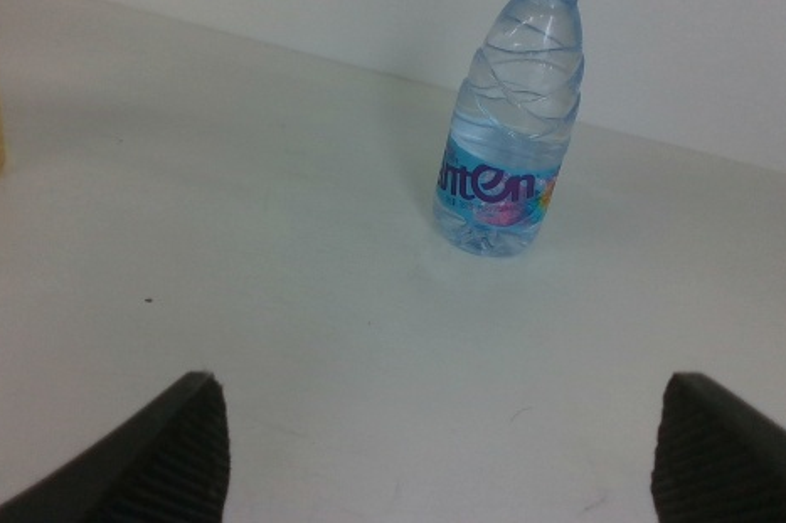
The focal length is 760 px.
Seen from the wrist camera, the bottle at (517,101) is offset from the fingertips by 4.7 cm to the right.
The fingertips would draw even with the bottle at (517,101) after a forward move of 27.6 cm.
